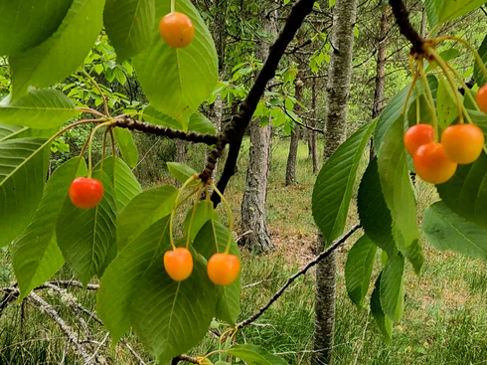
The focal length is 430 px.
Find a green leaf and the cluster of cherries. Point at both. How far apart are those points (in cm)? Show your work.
Green leaf: pixel (400, 194), depth ≈ 18.3 cm
Cluster of cherries: pixel (463, 134), depth ≈ 16.7 cm
Difference across the image ≈ 2.9 cm
Depth difference = 18.3 - 16.7 = 1.6 cm
Total distance = √(difference across the image² + depth difference²) = √(2.9² + 1.6²) = 3.3 cm
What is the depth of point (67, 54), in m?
0.219
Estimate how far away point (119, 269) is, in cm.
25.5
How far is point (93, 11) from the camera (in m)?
0.210
